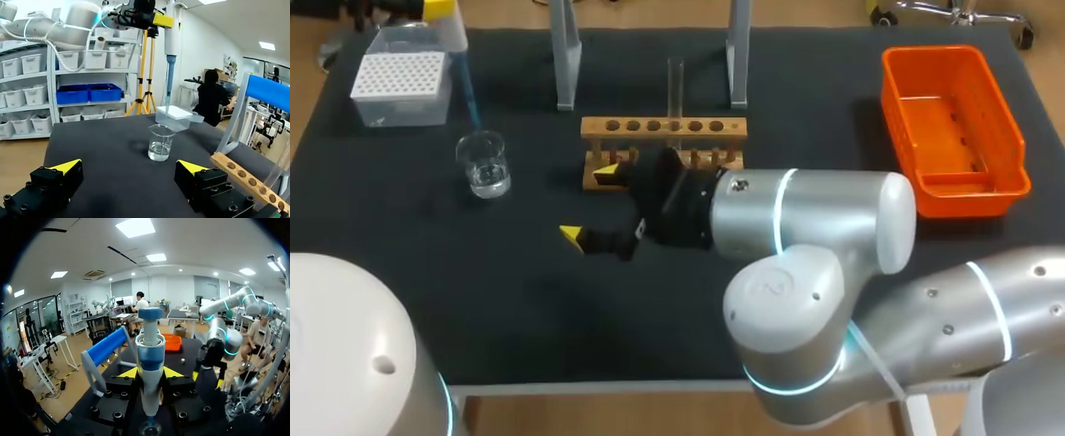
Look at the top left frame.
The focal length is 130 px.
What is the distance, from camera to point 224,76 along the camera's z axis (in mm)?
3366

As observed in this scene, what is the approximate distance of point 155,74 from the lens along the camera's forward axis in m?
2.518

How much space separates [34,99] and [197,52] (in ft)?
11.320

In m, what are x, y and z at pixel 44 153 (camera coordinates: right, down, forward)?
(-1.232, 0.537, 1.202)

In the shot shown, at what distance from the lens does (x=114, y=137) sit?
422 millimetres

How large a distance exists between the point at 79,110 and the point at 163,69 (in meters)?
1.750

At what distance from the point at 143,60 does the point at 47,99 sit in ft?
4.661

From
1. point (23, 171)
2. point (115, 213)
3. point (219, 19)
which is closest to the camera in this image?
point (115, 213)

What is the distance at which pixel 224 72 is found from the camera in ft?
12.014

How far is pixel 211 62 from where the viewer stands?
10.658 feet

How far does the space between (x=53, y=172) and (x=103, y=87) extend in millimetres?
2034

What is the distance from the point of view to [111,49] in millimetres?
1494

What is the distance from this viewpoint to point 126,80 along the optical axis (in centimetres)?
224.9

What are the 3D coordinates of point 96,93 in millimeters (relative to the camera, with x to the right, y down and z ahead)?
(-594, -193, 1537)

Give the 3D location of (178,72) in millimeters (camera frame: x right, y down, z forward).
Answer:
(758, -809, 2791)

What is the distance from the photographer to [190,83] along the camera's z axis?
2344 millimetres

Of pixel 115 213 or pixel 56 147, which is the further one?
pixel 56 147

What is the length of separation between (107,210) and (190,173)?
0.191 metres

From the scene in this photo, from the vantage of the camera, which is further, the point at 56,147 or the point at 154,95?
the point at 154,95

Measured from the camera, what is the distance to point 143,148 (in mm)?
379

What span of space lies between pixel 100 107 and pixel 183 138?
1691mm

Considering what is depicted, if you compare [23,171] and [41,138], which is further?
[41,138]

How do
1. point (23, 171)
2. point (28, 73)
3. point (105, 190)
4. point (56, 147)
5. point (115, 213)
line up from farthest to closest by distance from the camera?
1. point (28, 73)
2. point (23, 171)
3. point (56, 147)
4. point (105, 190)
5. point (115, 213)
